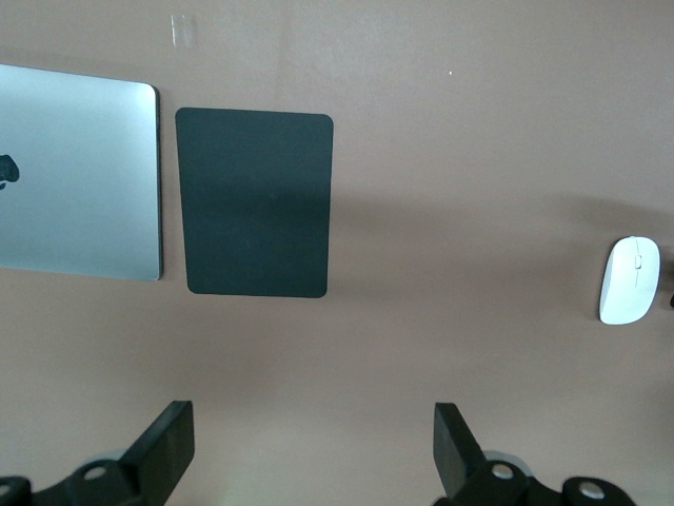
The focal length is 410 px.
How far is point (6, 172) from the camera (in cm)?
42.1
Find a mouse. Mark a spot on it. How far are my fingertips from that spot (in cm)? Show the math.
Where the fingertips would meet: at (314, 412), depth ≈ 16.4 cm
Mouse: at (633, 266), depth ≈ 46.8 cm
Ahead = object depth - fingertip depth = 46.8 - 16.4 = 30.4 cm
Right of the fingertips ≈ 35.0 cm
Down from the fingertips ≈ -5.2 cm
Straight-line distance = √(ahead² + right² + down²) = √(30.4² + 35.0² + (-5.2)²) = 46.6 cm
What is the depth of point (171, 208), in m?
0.448
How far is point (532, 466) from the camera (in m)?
0.583
